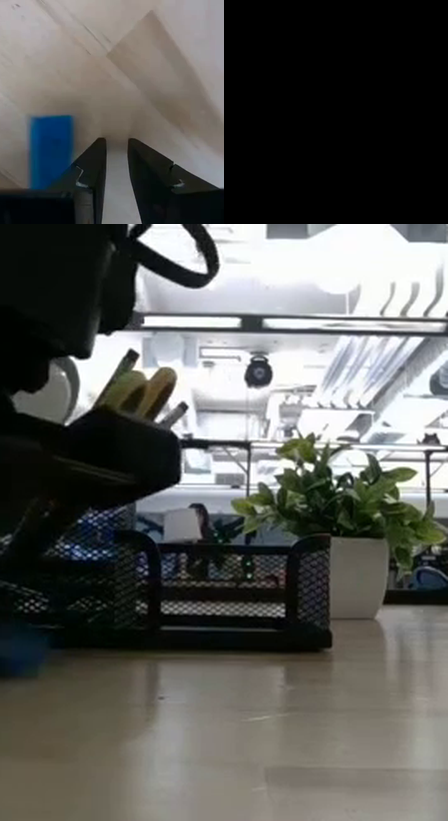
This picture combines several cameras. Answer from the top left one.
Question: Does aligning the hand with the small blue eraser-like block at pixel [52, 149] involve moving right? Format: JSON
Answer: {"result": false}

